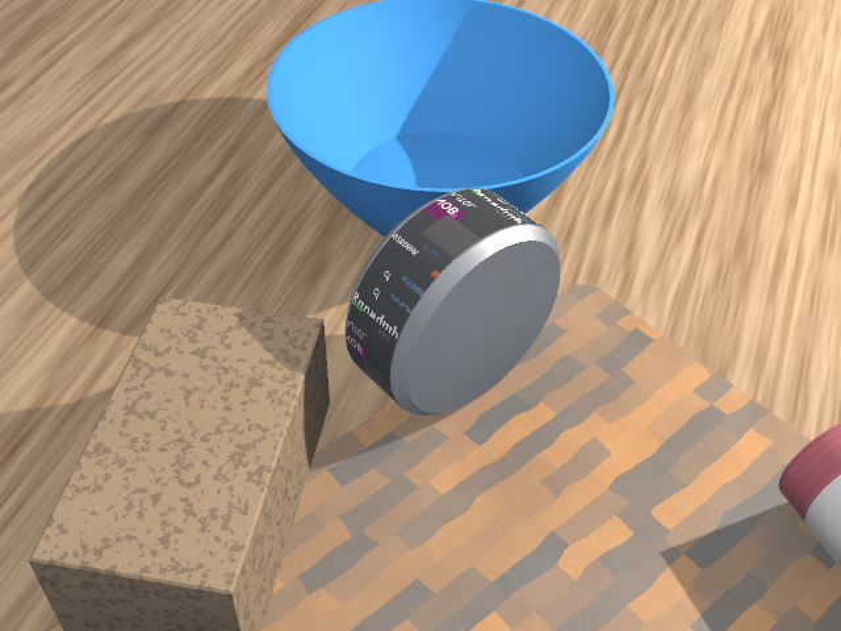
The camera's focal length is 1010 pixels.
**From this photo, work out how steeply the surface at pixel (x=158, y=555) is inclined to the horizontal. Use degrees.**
0 deg.

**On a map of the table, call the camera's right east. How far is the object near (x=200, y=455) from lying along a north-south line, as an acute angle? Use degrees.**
9 deg.

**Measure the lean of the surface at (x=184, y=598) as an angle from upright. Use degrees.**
0 deg.

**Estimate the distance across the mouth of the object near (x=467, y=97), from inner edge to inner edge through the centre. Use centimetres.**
15 cm.

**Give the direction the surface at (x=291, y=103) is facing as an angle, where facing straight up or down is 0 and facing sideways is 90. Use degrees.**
64 deg.

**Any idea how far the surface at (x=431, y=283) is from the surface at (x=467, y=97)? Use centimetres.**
20 cm.

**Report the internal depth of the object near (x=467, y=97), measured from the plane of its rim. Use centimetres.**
6 cm.

